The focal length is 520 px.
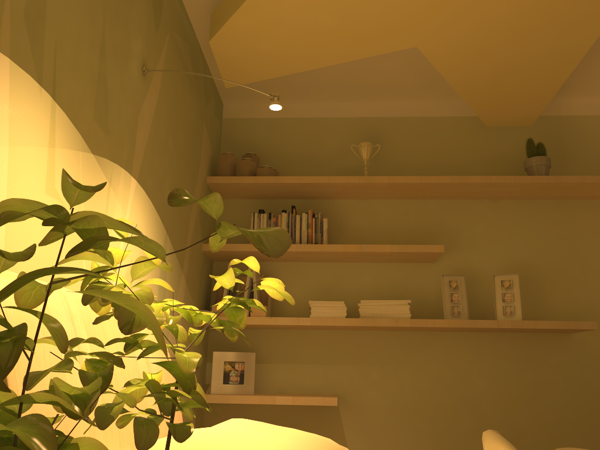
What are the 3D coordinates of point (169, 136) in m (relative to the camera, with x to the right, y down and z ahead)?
(-0.58, -0.39, 2.29)

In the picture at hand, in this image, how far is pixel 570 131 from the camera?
10.8ft

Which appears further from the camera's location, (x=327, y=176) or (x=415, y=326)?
(x=327, y=176)

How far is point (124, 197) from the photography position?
179 cm

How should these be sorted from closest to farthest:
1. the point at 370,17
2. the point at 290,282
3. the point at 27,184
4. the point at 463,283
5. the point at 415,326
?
the point at 27,184, the point at 370,17, the point at 415,326, the point at 463,283, the point at 290,282

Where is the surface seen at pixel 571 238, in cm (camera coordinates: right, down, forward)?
(162, 8, 310)

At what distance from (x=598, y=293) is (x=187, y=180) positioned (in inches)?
94.6

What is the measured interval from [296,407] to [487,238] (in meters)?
1.50

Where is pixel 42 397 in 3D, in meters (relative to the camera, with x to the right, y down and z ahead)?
(-0.19, 0.12, 0.38)

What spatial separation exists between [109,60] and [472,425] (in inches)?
100

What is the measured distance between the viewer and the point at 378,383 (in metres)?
2.93

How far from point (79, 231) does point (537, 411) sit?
3.05m

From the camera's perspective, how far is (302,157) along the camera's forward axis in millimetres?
3329

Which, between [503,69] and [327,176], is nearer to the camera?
[503,69]

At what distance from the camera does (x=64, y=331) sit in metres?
0.44

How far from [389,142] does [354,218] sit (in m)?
0.56

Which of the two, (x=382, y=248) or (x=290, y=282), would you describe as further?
(x=290, y=282)

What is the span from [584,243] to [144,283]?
2.97 m

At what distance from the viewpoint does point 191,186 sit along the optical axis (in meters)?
2.67

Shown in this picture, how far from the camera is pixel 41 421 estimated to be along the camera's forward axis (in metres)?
0.34

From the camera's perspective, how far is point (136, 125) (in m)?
1.90

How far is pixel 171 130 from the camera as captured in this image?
7.61 feet

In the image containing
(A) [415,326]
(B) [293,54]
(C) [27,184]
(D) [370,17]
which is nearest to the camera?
(C) [27,184]
